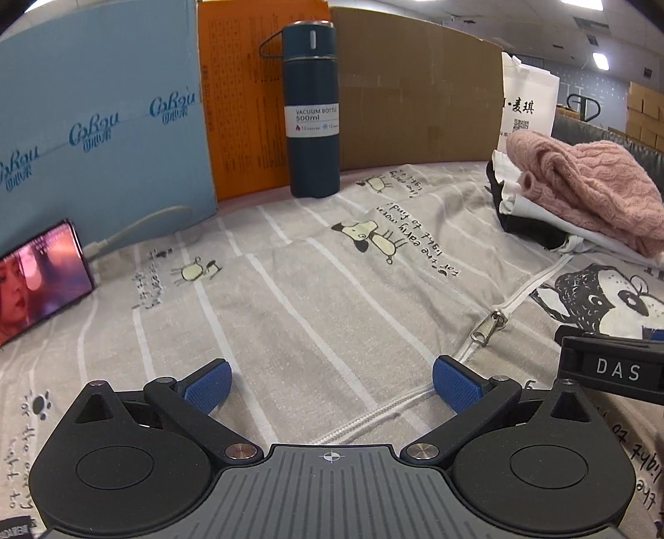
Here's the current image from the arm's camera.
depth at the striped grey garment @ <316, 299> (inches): 7.7
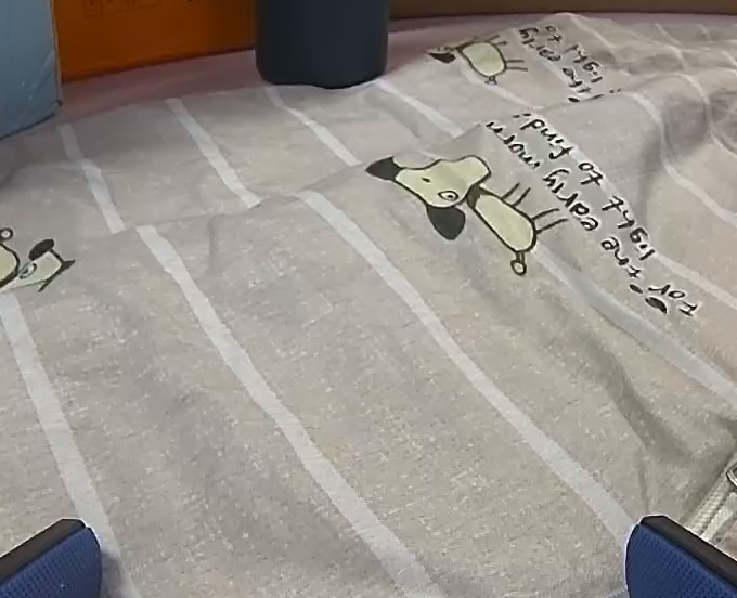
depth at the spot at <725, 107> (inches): 13.0
